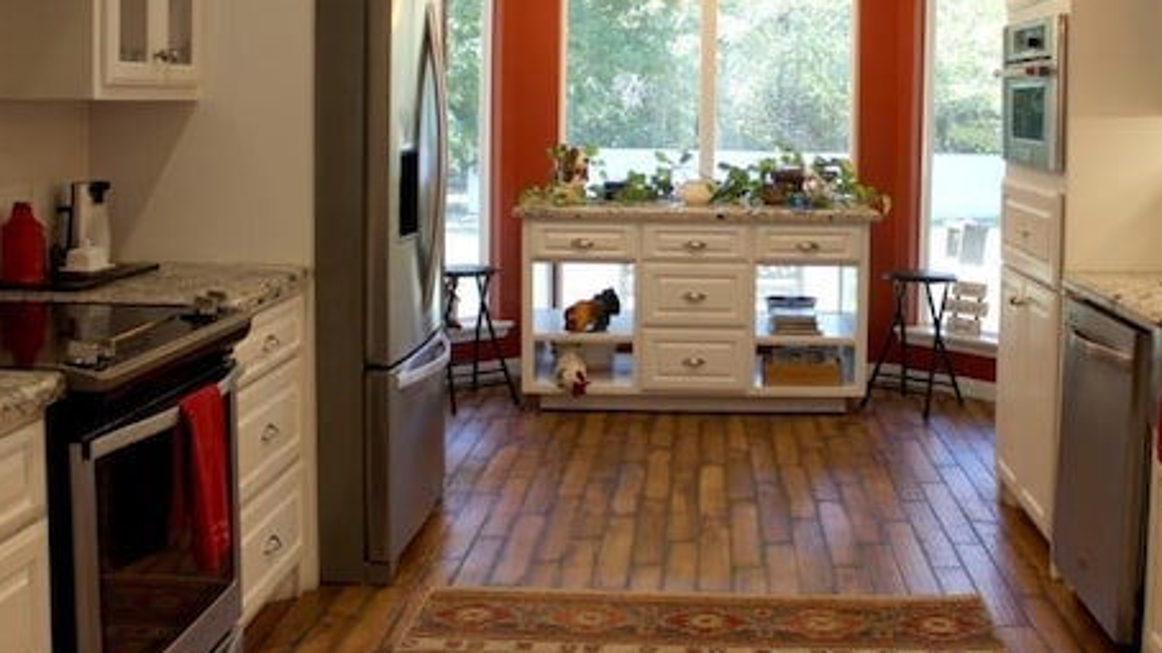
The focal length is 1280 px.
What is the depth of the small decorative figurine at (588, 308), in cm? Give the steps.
Endpoints: (564, 327), (621, 302)
Actual size ≈ 27.7 cm
Apparent size = √((621 - 564)² + (327 - 302)²) = 62 px
Distance from the camera = focal length × actual size / apparent size = 1280 × 27.7 / 62 = 571.9 cm
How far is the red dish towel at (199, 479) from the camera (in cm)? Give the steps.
Endpoints: (202, 387), (202, 573)
Actual size ≈ 38.0 cm
Apparent size = 573 - 387 = 186 px
Distance from the camera = focal length × actual size / apparent size = 1280 × 38.0 / 186 = 261.5 cm
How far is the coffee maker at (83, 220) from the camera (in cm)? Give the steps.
Endpoints: (88, 179), (87, 272)
Actual size ≈ 24.2 cm
Apparent size = √((88 - 87)² + (272 - 179)²) = 93 px
Distance from the camera = focal length × actual size / apparent size = 1280 × 24.2 / 93 = 333.1 cm
